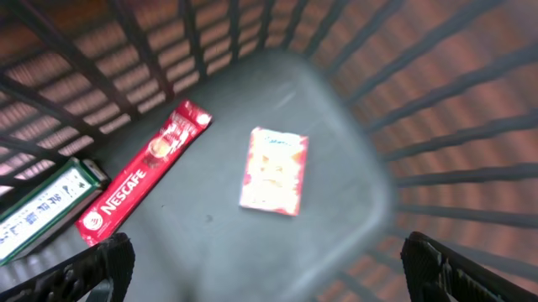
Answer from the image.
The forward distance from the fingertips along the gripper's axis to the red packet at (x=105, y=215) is 4.4 inches.
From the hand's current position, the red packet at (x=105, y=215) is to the left.
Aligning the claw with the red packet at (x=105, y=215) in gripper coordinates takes 5.5 inches left and 3.1 inches down.
